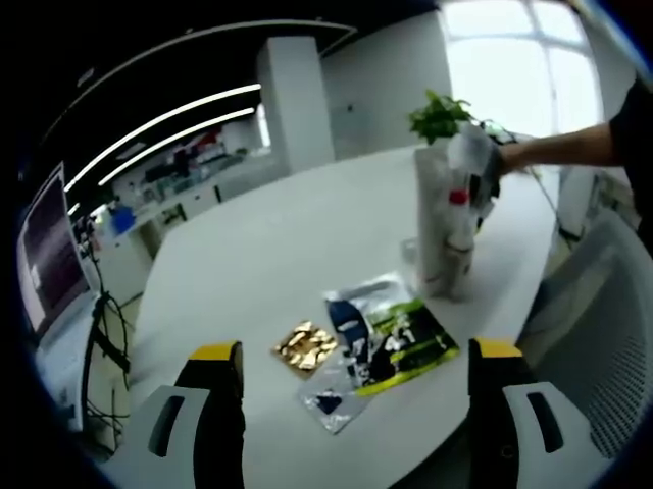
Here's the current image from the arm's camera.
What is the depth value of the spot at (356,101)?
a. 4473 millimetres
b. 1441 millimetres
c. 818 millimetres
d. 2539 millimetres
d.
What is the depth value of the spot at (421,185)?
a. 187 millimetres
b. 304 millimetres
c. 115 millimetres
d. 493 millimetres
a.
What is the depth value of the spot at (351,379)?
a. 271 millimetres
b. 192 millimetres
b.
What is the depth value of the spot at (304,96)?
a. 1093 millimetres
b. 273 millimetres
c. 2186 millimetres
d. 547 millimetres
c.
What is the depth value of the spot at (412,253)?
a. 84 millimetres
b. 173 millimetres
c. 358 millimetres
c.
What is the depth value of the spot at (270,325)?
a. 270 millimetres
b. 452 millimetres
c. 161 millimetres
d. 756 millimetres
a.
